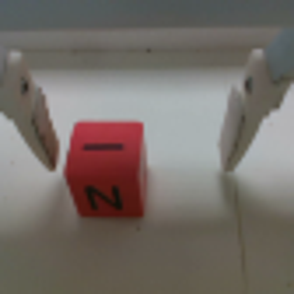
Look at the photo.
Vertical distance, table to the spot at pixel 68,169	0.036 metres.
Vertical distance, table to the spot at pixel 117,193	0.022 metres.
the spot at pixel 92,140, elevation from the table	0.036 metres.
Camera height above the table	0.168 metres.
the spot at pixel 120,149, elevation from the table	0.032 metres.
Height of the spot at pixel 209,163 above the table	0.000 metres.
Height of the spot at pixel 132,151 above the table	0.036 metres.
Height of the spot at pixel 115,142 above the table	0.036 metres.
